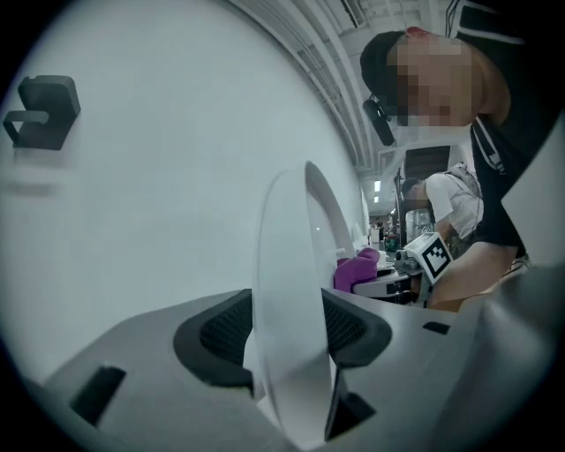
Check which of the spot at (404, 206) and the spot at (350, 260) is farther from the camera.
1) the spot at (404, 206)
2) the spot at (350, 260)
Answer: 1) the spot at (404, 206)
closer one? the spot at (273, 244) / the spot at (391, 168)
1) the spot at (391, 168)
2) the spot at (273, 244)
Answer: 2) the spot at (273, 244)
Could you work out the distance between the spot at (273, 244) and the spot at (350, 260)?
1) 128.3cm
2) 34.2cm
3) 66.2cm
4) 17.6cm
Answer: 4) 17.6cm
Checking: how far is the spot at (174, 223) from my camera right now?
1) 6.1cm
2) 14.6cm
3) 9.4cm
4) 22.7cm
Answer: 4) 22.7cm
